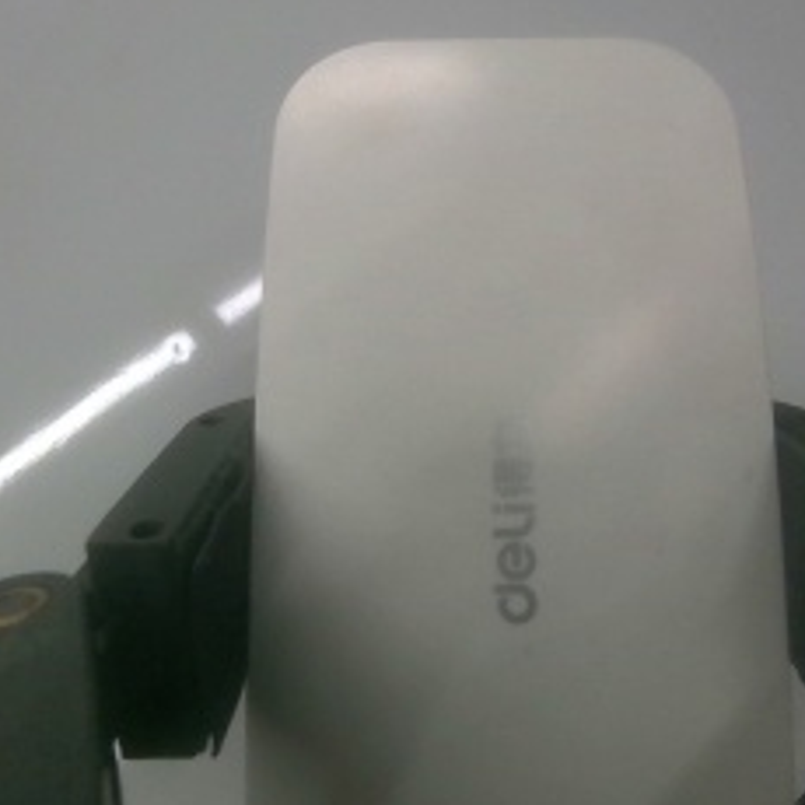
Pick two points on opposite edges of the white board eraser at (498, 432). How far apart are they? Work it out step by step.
Physical size: about 6.0 cm
Opposite edges: (257, 432), (771, 432)
Size in the image = 771 - 257 = 514 px
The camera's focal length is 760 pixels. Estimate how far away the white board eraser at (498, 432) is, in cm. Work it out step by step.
Distance from the camera = focal length * physical size / size in the image = 760 * 6.0 / 514 = 8.9 cm
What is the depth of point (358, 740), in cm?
8.2
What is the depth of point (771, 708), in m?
0.08
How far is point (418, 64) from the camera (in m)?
0.10
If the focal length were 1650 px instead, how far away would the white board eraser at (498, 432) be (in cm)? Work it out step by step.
Distance from the camera = focal length * physical size / size in the image = 1650 * 6.0 / 514 = 19.3 cm
